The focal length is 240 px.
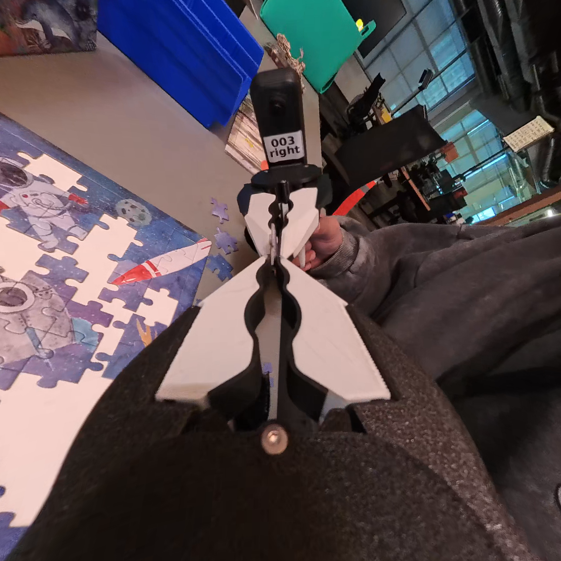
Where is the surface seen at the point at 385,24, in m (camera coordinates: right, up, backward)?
(1.805, 4.420, -4.239)

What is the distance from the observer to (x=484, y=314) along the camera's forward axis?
1.024ft

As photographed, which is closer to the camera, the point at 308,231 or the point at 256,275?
the point at 256,275

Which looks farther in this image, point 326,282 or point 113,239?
point 326,282

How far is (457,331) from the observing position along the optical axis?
32.1cm

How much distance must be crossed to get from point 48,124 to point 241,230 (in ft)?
0.732

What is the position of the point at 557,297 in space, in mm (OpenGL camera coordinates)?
(315, -19, -284)

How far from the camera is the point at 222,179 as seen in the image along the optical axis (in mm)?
385

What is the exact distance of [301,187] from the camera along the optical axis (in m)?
0.237

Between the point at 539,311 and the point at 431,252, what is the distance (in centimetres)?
18.1

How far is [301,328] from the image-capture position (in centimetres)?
8.5

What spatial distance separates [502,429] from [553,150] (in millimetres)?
6466

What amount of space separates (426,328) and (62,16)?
0.556m

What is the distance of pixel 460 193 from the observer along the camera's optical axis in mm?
3684

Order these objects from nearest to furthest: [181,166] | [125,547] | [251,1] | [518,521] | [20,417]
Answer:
[125,547], [20,417], [518,521], [181,166], [251,1]

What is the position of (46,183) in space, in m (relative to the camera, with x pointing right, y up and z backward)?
(-0.201, 0.084, -0.207)

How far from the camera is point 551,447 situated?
8.56 inches

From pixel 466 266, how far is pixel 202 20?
620mm

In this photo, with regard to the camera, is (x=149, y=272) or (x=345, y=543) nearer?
(x=345, y=543)

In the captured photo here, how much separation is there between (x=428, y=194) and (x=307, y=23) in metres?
3.384

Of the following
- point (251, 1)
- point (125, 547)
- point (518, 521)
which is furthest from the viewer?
point (251, 1)

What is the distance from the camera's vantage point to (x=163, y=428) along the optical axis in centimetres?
5.7

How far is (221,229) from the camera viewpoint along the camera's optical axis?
0.336 metres
